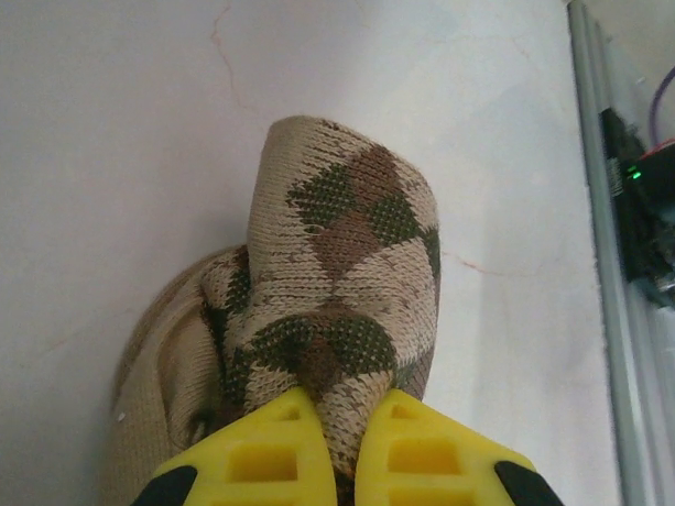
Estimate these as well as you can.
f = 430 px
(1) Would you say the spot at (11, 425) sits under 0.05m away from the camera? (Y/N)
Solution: N
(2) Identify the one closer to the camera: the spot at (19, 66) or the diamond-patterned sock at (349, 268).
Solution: the diamond-patterned sock at (349, 268)
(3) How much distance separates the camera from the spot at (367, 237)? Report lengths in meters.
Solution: 0.096m
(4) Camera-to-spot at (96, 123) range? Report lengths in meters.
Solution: 0.122m
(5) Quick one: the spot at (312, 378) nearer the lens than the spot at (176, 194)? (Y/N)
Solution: Y
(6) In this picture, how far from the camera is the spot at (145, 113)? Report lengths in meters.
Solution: 0.133m
